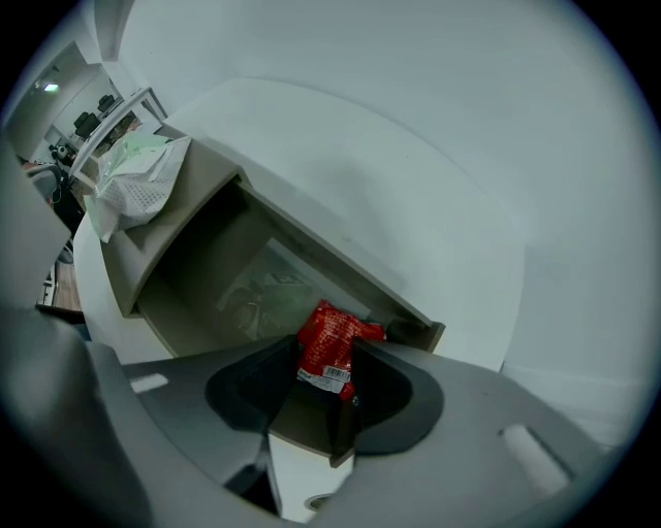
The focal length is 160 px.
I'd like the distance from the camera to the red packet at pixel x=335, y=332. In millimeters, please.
107 millimeters, roughly.
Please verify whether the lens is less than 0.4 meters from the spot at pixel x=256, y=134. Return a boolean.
True
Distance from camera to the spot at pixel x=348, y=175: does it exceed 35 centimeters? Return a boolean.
False
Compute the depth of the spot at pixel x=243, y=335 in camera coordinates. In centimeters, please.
Estimated at 11.6 centimeters.
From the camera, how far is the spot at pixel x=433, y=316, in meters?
0.136 meters from the camera.
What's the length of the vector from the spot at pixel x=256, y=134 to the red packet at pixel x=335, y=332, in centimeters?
That's roughly 25.8 centimeters.
